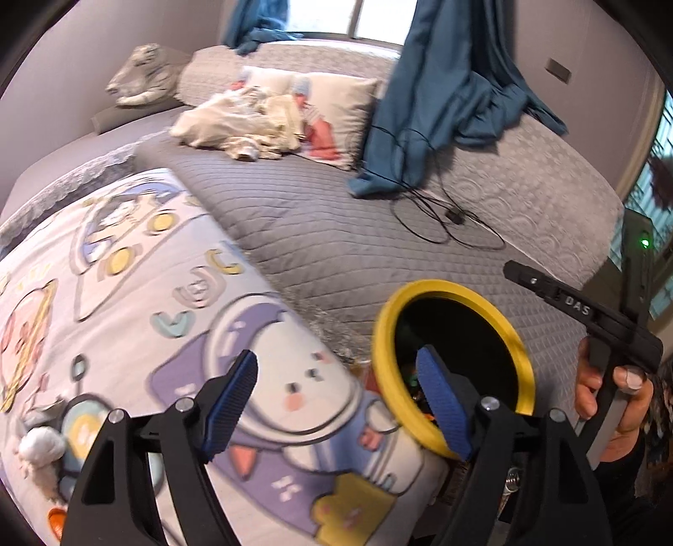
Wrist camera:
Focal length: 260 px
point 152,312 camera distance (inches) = 9
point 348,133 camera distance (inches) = 31
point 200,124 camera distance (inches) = 28
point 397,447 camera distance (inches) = 8
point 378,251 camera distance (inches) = 22
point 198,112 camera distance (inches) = 27
